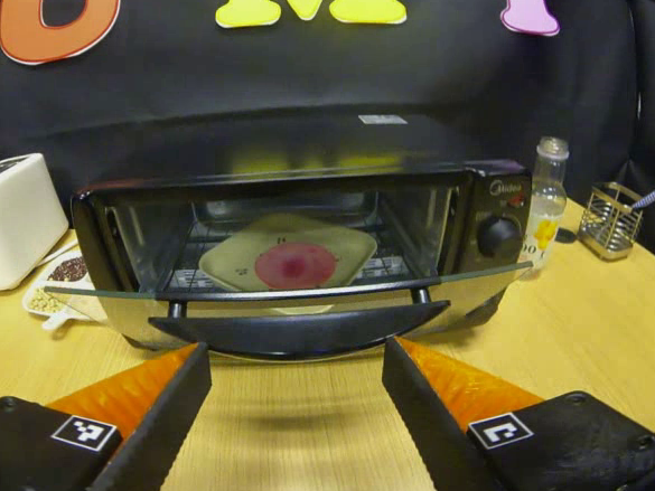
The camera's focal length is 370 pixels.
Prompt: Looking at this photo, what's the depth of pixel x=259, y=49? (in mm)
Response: 519 mm

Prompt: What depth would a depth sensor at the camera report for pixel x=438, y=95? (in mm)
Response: 606 mm

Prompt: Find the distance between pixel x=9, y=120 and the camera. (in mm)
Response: 457 mm

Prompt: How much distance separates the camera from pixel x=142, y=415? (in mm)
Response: 88 mm

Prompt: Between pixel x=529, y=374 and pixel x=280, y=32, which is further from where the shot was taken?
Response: Pixel x=280, y=32

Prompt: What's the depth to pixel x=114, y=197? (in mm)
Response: 211 mm

